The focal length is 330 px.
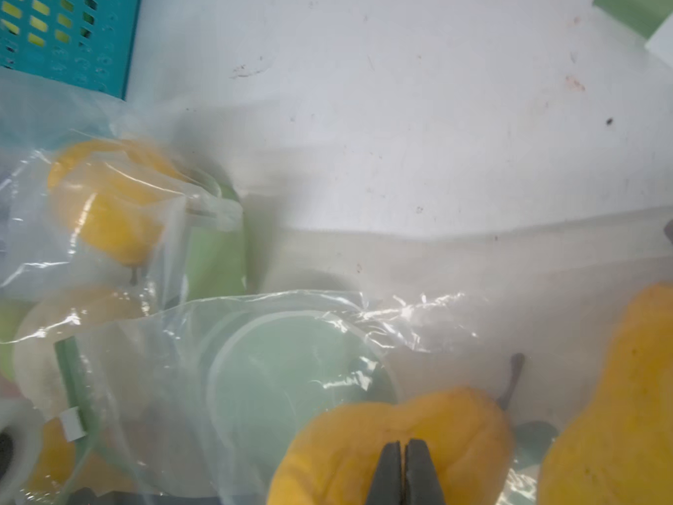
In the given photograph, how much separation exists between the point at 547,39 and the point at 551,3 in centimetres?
1.3

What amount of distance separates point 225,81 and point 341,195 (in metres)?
0.127

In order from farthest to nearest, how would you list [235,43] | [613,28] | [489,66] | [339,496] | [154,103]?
[154,103] > [235,43] > [489,66] > [613,28] > [339,496]

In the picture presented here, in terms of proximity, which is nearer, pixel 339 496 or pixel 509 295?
pixel 339 496

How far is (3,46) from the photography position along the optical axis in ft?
0.816

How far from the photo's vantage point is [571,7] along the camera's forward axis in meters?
0.113

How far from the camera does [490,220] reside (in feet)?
0.405

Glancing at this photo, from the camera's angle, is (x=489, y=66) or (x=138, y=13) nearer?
(x=489, y=66)

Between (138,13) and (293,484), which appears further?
(138,13)

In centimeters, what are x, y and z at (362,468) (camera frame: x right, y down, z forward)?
(0.7, 5.5, 8.8)

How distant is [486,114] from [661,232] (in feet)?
0.232

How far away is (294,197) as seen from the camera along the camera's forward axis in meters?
0.186

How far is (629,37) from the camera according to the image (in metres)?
0.101

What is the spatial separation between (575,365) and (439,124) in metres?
0.101

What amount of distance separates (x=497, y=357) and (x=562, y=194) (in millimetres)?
60

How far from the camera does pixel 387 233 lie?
0.150m

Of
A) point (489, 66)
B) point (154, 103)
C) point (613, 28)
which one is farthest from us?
point (154, 103)

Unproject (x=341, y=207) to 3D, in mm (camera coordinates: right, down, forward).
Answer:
(4, -20, 167)

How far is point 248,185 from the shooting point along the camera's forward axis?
8.25 inches

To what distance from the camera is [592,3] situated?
0.358 feet

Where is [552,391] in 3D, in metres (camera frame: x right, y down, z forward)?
(0.076, 0.045, 0.107)

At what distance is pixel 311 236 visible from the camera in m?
0.176

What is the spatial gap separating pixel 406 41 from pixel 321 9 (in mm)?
62
